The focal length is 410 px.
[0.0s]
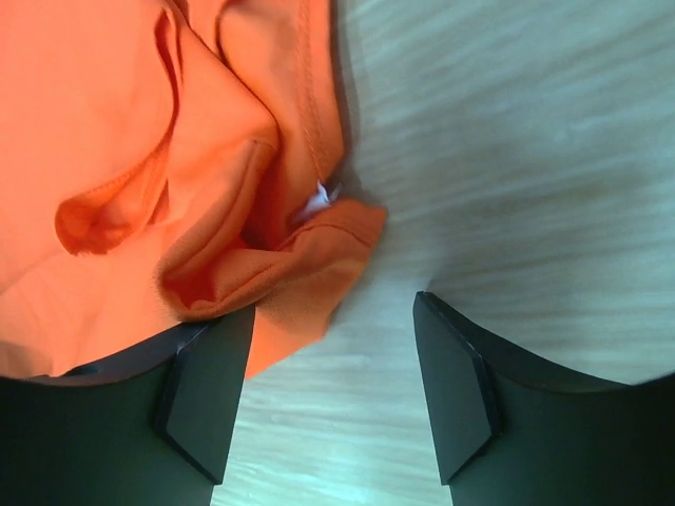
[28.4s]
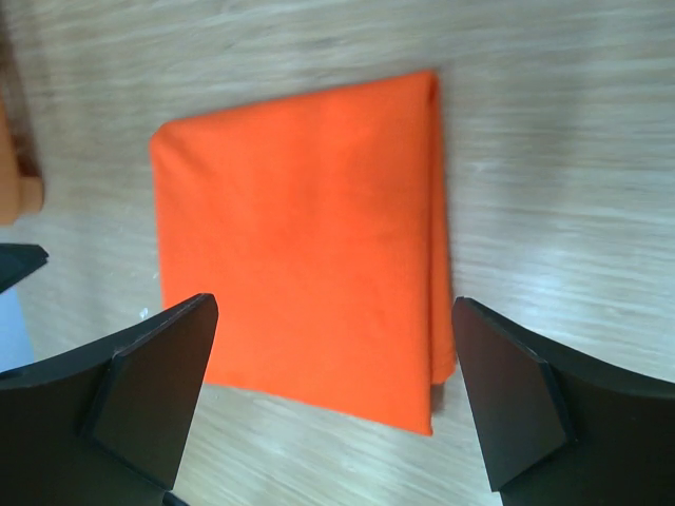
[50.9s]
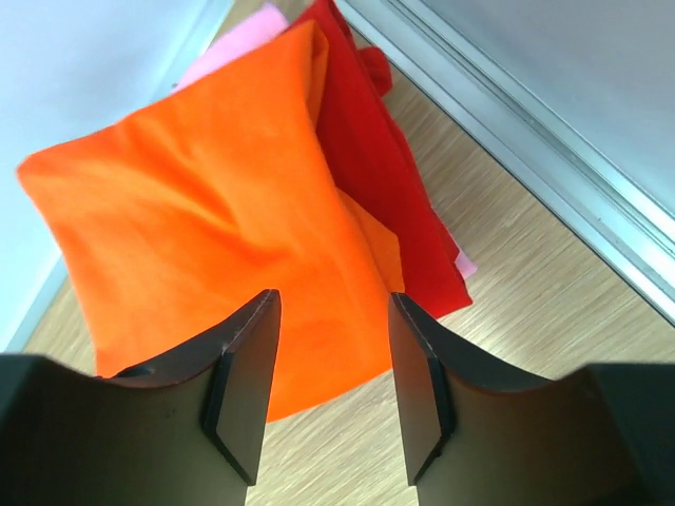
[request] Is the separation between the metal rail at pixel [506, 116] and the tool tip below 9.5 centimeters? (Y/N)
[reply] N.
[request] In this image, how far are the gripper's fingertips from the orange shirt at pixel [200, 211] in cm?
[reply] 12.9
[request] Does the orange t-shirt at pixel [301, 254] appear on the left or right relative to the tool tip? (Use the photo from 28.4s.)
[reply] left
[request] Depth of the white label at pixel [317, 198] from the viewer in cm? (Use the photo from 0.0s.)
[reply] 15.4
